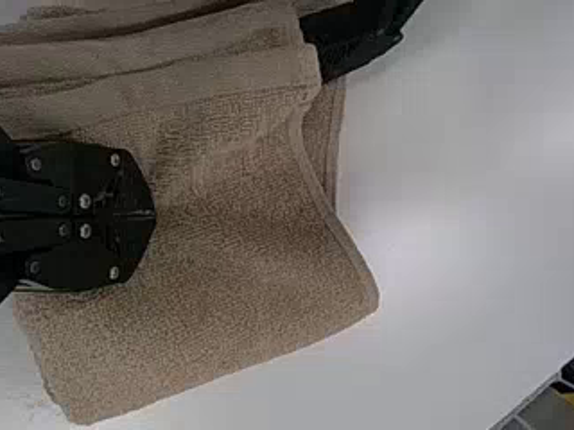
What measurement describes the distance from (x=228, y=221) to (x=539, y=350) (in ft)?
1.35

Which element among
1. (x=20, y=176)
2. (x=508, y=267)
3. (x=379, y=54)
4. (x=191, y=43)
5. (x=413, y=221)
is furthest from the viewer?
(x=508, y=267)

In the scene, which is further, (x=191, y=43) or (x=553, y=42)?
(x=553, y=42)

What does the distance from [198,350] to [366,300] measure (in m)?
0.11

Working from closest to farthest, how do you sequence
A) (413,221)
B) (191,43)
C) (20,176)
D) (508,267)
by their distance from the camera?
(20,176) → (191,43) → (413,221) → (508,267)

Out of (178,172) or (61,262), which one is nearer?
(61,262)

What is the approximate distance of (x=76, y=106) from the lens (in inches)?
7.23

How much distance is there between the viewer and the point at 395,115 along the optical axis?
27.7 cm

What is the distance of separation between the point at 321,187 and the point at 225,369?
128 millimetres

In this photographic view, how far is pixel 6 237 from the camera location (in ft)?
0.39

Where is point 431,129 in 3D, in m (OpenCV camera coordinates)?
(0.109, -0.065, 0.295)

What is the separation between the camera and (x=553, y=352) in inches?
17.80

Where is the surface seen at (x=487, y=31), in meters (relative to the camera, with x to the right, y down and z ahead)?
(0.153, -0.141, 0.296)

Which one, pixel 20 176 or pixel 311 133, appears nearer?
pixel 20 176

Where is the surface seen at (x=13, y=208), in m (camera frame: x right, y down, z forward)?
(-0.087, -0.002, 0.122)

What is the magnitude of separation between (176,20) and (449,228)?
259 millimetres

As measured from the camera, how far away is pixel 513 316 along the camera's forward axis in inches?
15.84

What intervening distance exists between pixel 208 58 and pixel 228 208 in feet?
0.27

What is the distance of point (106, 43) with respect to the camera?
18.5 centimetres

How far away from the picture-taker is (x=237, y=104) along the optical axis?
208mm

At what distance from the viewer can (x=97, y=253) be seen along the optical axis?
166mm

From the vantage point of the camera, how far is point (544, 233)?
390mm

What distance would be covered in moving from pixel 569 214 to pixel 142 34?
42.9cm
